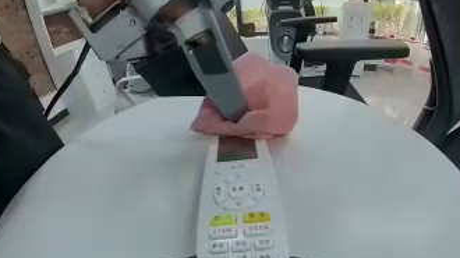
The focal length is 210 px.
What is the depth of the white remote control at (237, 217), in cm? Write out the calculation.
Actual size ≈ 5.1 cm
Endpoints: (198, 217), (282, 217)
Size in pixels = 282 - 198 = 84 px
Depth = focal length * actual size / size in pixels = 210 * 5.1 / 84 = 12.8 cm
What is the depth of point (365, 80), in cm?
218.3
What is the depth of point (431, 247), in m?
0.11
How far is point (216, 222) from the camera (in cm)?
12.1
